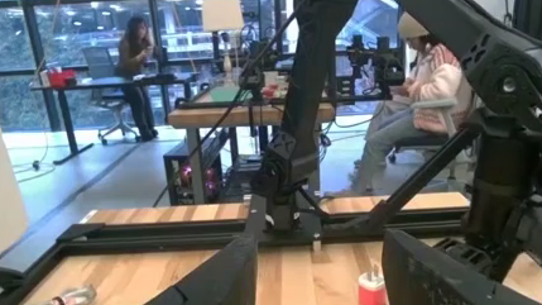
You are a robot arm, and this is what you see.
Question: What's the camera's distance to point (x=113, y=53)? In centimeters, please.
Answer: Somewhere near 412.3 cm.

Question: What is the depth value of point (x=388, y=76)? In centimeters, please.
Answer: Roughly 208.2 cm.

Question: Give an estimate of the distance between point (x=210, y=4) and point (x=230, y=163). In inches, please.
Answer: Best guess: 44.8 in.

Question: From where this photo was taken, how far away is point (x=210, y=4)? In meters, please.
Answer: 2.707 m from the camera.

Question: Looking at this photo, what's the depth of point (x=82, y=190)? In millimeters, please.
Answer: The depth is 3464 mm.

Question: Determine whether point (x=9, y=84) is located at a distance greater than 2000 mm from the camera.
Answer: Yes.

